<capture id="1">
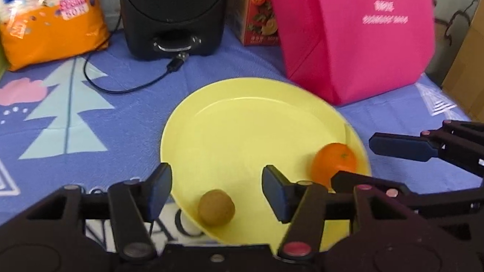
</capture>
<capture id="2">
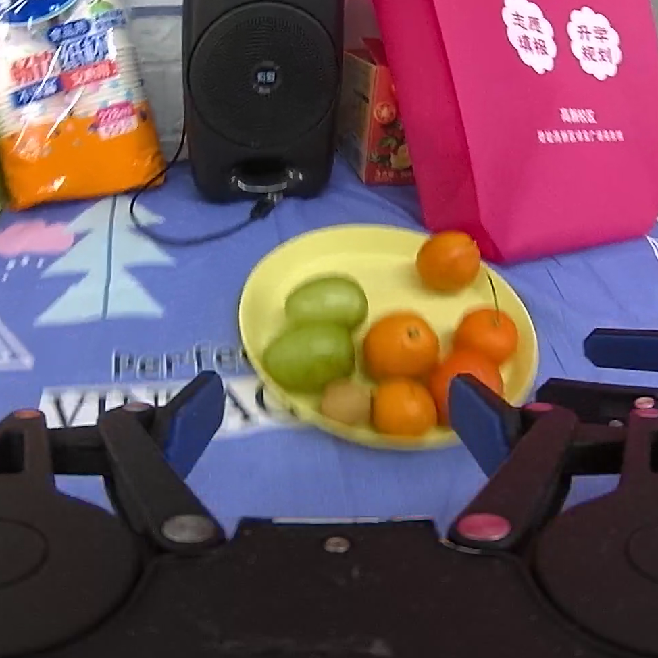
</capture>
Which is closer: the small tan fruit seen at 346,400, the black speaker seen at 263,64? The small tan fruit
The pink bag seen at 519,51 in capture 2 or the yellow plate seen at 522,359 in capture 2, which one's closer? The yellow plate
